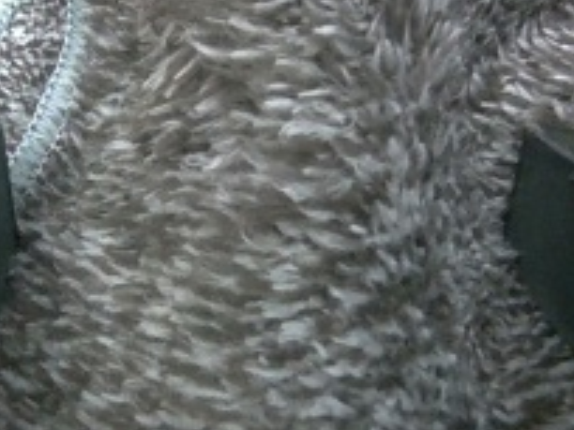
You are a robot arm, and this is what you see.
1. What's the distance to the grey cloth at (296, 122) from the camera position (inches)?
I'd estimate 3.8in.
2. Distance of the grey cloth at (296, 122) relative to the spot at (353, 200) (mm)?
Roughly 15mm in a straight line.
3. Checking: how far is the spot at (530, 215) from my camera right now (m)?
Close to 0.100m.
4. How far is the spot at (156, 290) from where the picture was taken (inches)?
3.8in, roughly.
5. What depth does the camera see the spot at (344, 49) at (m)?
The spot at (344, 49) sits about 0.097m away.
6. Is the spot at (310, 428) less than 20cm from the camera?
yes
